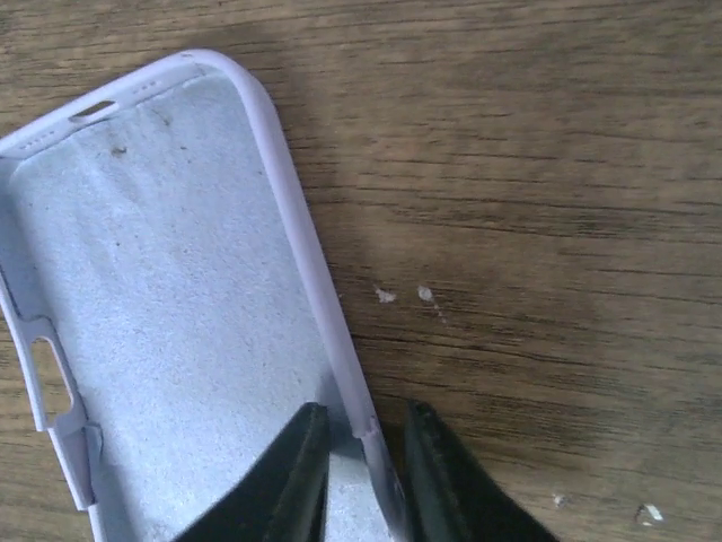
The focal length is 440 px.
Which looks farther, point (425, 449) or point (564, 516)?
point (564, 516)

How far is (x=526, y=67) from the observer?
0.083 m

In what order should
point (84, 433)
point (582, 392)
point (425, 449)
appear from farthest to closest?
point (84, 433) > point (582, 392) > point (425, 449)

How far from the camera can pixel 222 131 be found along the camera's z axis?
3.73 inches

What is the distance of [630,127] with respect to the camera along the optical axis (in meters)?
0.081

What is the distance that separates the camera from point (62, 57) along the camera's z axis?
0.339ft

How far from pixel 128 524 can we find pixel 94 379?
4.0 centimetres

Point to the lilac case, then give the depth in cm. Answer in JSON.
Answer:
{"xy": [169, 294], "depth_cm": 10.3}

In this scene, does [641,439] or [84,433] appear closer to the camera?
[641,439]

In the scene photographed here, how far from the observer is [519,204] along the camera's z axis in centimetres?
8.7

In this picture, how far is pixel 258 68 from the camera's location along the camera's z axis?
0.094m

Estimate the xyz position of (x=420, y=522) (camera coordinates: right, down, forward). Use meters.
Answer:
(0.011, 0.044, 0.076)

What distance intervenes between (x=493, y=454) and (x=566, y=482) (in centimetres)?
1.6

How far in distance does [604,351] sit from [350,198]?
0.060m

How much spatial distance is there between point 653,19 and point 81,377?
14.9 centimetres

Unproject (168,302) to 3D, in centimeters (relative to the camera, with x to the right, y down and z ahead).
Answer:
(-4.5, 0.7, 10.4)

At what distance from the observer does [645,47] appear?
7.8 cm

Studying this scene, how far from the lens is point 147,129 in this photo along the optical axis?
9.9cm
